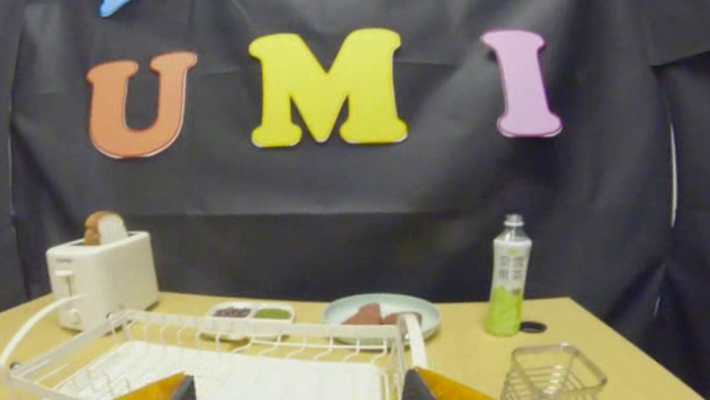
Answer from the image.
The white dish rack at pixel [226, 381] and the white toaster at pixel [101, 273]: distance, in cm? 29.5
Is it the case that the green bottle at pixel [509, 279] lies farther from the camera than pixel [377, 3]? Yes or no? No.
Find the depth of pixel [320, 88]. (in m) 0.903
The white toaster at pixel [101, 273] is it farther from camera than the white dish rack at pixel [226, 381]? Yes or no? Yes.
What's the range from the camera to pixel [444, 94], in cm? 90.4
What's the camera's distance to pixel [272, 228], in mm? 901
